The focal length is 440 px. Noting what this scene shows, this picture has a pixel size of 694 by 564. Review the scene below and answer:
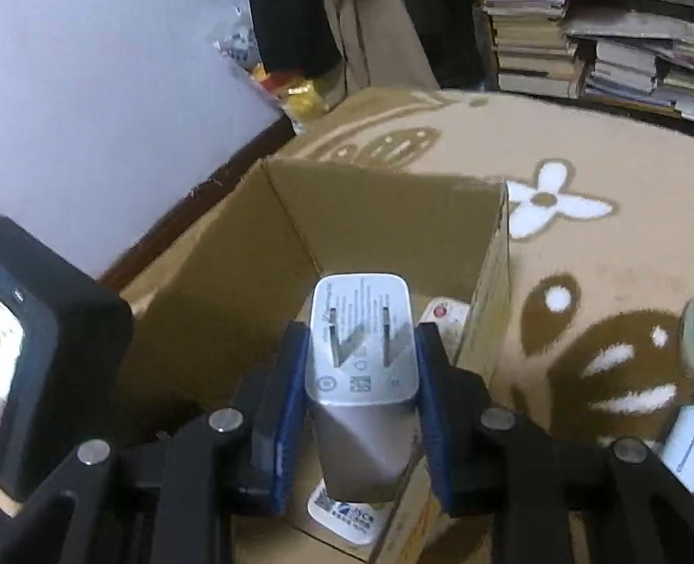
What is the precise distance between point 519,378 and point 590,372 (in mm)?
43

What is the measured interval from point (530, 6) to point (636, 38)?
0.843 feet

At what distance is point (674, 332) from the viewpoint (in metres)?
0.217

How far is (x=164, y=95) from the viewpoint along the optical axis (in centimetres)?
102.3

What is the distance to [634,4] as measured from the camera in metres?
0.687

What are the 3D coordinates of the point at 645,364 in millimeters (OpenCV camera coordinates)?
(173, 55, 215)

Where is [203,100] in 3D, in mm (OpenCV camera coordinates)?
(-402, -489, 1105)

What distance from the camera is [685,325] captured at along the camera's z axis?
203mm

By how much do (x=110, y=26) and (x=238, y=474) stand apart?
45.05 inches

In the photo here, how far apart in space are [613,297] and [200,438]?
0.856ft

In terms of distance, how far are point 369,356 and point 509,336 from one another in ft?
0.580

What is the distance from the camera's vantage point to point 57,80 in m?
0.812

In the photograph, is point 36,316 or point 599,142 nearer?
point 36,316

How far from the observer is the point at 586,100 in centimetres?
88.4

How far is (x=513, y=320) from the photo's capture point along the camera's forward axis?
26.3 cm

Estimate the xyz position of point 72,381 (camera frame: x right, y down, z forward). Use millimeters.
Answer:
(-66, 26, 91)

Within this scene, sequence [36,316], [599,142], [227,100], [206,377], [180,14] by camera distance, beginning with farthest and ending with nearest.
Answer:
[227,100], [180,14], [599,142], [206,377], [36,316]

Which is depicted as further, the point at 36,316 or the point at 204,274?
the point at 204,274

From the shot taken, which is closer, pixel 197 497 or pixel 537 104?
pixel 197 497

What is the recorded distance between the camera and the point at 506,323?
0.840 ft

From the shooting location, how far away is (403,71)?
101.9 centimetres

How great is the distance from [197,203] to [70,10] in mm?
660

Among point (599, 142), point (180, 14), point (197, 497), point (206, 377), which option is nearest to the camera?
point (197, 497)
